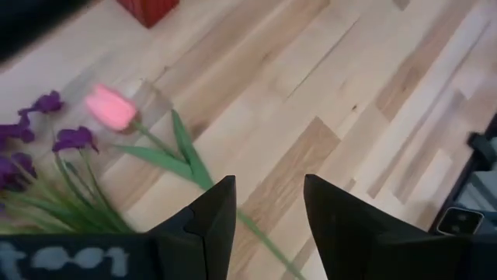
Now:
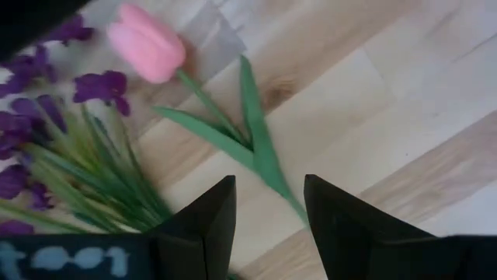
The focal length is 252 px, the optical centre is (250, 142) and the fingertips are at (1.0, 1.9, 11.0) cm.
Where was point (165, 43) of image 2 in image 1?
[125, 103]
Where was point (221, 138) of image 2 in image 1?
[167, 161]
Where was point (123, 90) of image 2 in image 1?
[90, 139]
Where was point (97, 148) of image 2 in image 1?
[68, 185]
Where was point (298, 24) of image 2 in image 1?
[202, 89]
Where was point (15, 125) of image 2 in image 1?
out of view
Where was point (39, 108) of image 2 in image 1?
[14, 162]
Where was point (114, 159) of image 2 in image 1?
[83, 192]
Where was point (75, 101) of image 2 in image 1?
[53, 150]
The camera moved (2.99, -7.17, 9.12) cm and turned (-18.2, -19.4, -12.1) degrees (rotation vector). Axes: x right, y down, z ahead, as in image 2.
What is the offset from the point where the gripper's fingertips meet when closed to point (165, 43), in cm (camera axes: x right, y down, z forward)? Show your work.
Match in image 1: (125, 103)
Lens distortion: small
Without the rotation = (125, 103) rotated by (18.2, 19.4, 12.1) degrees = (230, 4)
Parallax in x = 230 - 165 = 65 px
Pixels from centre = 230 - 250 = -20 px
Depth = (focal length * move right - pixels from centre * move ahead) / parallax = (252 * 2.99 - (-20) * 9.12) / 65 = (753.48 - (-182.4)) / 65 = 935.88 / 65 = 14.4 cm
Right of the camera = (x - centre x) * depth / focal length = (165 - 250) * 14.4 / 252 = -4.9 cm
Down from the camera = (y - centre y) * depth / focal length = (43 - 142) * 14.4 / 252 = -5.7 cm
From the fingertips = (right, down, depth) - fingertips = (-4.9, -5.7, 14.4) - (1.0, 1.9, 11.0) = (-5.9, -7.6, 3.4) cm
Would the fingertips close on that exact spot? no
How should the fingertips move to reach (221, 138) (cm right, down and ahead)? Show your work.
Match in image 1: (167, 161)
Lens distortion: small
Without the rotation = (167, 161) rotated by (18.2, 19.4, 12.1) degrees = (260, 72)
Parallax in y = 72 - 138 = -66 px
Pixels from centre = 72 - 142 = -70 px
Depth = (focal length * move down - pixels from centre * move ahead) / parallax = (252 * (-7.17) - (-70) * 9.12) / (-66) = (-1806.84 - (-638.4)) / (-66) = -1168.44 / (-66) = 17.7 cm
Right of the camera = (x - centre x) * depth / focal length = (221 - 250) * 17.7 / 252 = -2.0 cm
Down from the camera = (y - centre y) * depth / focal length = (138 - 142) * 17.7 / 252 = -0.3 cm
From the fingertips = (right, down, depth) - fingertips = (-2.0, -0.3, 17.7) - (1.0, 1.9, 11.0) = (-3.0, -2.2, 6.7) cm
Would the fingertips close on that exact spot? no
